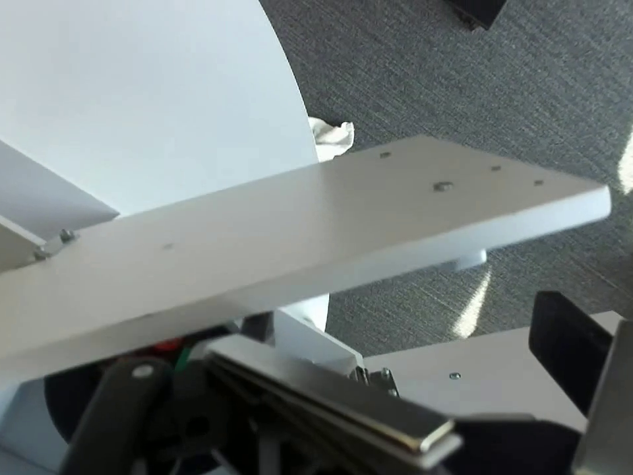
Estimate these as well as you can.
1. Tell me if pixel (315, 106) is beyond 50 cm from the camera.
yes
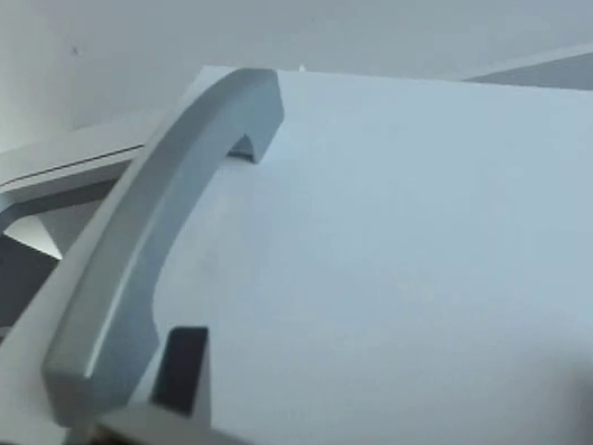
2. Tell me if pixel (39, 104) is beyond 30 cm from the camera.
yes
